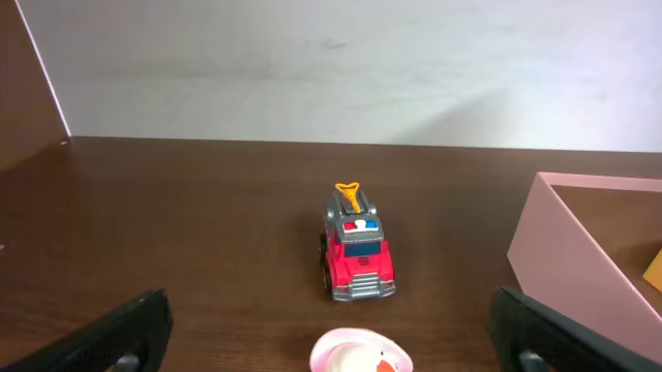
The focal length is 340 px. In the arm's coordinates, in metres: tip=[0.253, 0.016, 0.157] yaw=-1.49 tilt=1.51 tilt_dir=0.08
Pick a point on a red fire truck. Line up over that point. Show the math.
Red fire truck: at (355, 256)
Where the gripper would land: below the image
Gap right in the image ~ 0.021 m
Gap up in the image ~ 0.161 m
Image right, in the arm's axes = (cos(yaw), sin(yaw)) = (cos(-1.49), sin(-1.49)) = (0.081, -0.997)
Image up, in the arm's axes = (-sin(yaw), cos(yaw)) = (0.997, 0.081)
Move = gap right * image right + gap up * image up = 0.021 * (0.081, -0.997) + 0.161 * (0.997, 0.081) = (0.162, -0.008) m
Target = tip + move = (0.253, 0.016) + (0.162, -0.008) = (0.415, 0.008) m
Length of the move = sqrt(0.162**2 + (-0.008)**2) = 0.162 m
Lined up before the move (within 0.02 m)? 0.162 >= 0.02, so no
